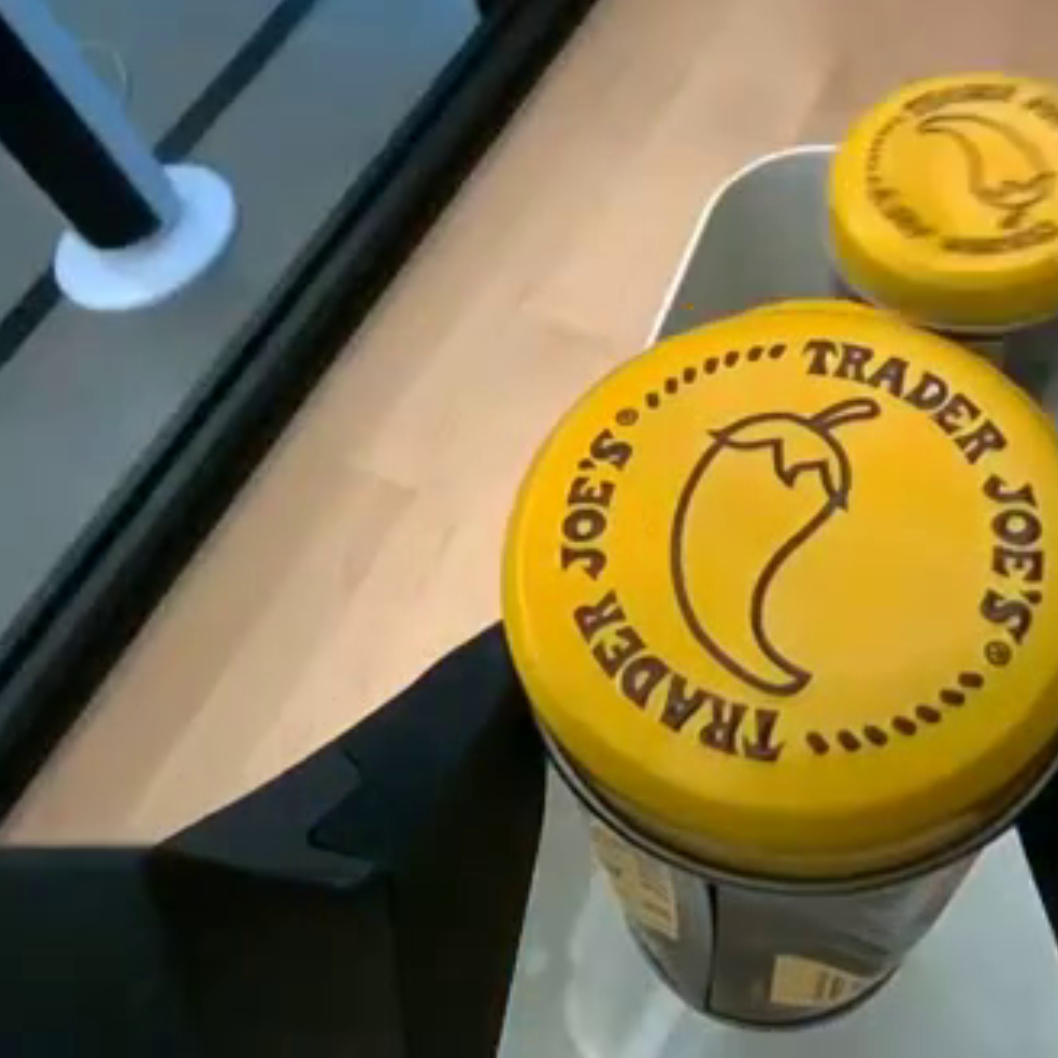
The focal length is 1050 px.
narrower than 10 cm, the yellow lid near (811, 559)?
Yes.
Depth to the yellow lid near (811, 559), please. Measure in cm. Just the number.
8.1
